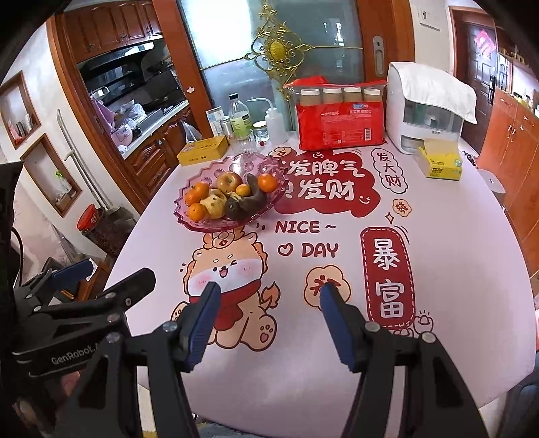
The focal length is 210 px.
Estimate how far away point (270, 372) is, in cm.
26.1
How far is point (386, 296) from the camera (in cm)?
29.6
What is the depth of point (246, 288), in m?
0.361
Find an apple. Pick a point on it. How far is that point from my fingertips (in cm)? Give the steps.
Where the fingertips would meet: at (272, 288), depth ≈ 12.9 cm
Apple: at (227, 183), depth ≈ 48.1 cm
Forward = object depth - fingertip depth = 48.1 - 12.9 = 35.2 cm
Right of the fingertips ≈ -10.4 cm
Down from the fingertips ≈ -15.4 cm
Distance = √(forward² + right² + down²) = √(35.2² + (-10.4)² + (-15.4)²) = 39.8 cm
